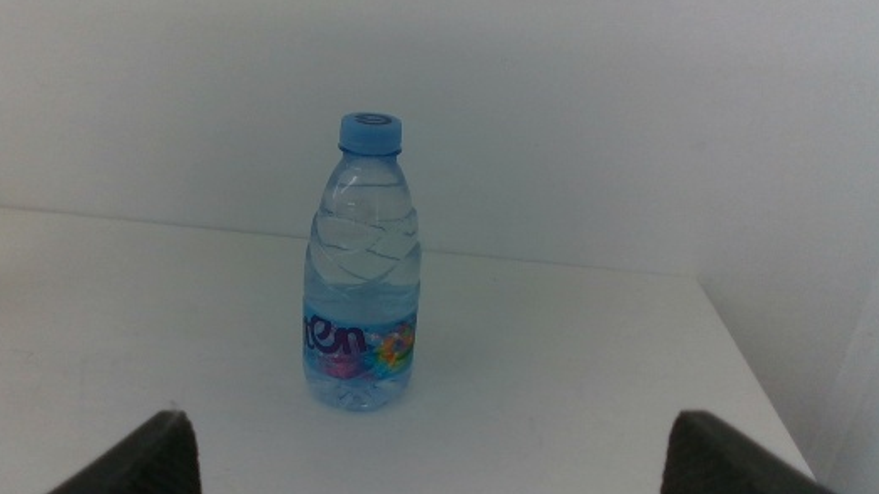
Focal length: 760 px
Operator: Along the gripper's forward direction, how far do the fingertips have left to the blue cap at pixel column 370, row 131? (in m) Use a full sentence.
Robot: The forward offset of the blue cap at pixel column 370, row 131 from the gripper's fingertips along the approach axis is 0.279 m.
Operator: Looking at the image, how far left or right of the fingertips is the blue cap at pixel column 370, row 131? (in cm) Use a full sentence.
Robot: The left-right offset of the blue cap at pixel column 370, row 131 with respect to the end effector is 1.8 cm left.
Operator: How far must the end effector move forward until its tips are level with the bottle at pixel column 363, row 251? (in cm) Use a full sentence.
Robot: Depth-wise, along the approach, the bottle at pixel column 363, row 251 lies in front of the fingers by 27.5 cm.
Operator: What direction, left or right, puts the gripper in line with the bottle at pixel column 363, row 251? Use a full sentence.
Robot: In the photo, the bottle at pixel column 363, row 251 is found to the left of the gripper.
